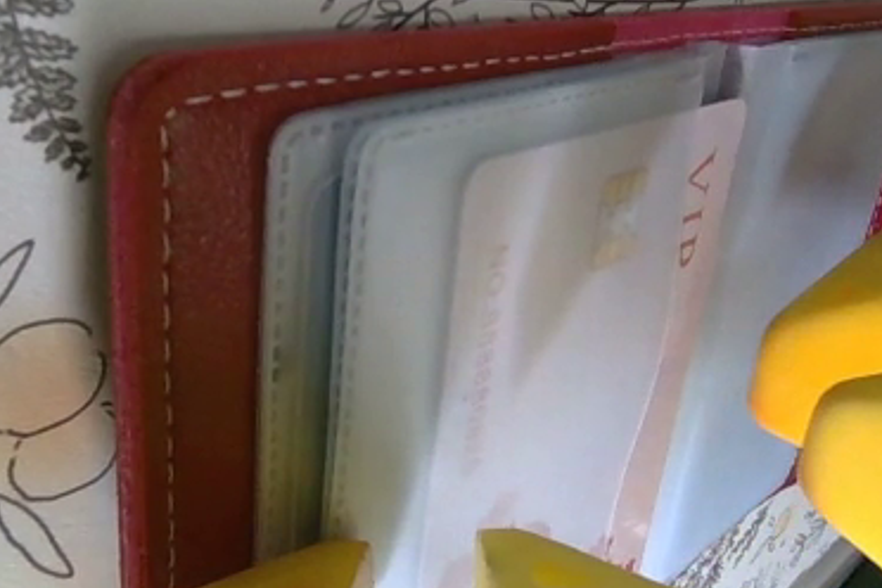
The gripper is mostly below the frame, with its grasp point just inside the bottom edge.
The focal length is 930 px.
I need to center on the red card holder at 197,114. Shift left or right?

Left.

